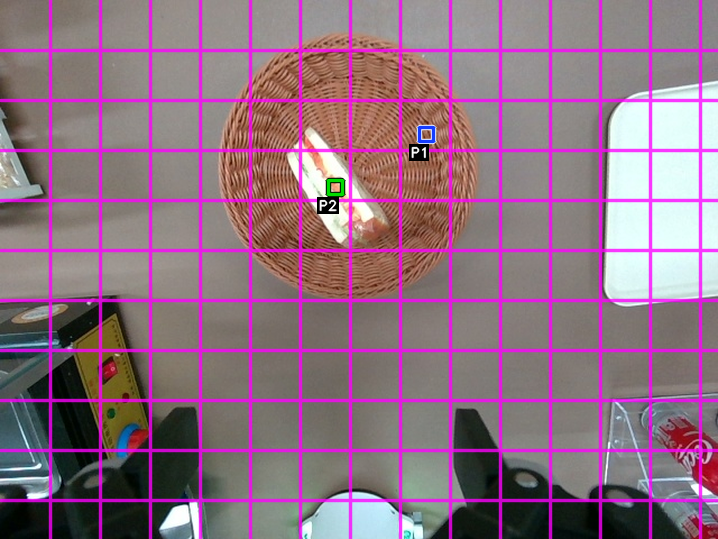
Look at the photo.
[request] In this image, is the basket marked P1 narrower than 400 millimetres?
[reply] Yes.
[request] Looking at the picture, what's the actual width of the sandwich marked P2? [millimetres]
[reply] 55
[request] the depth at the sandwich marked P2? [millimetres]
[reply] 458
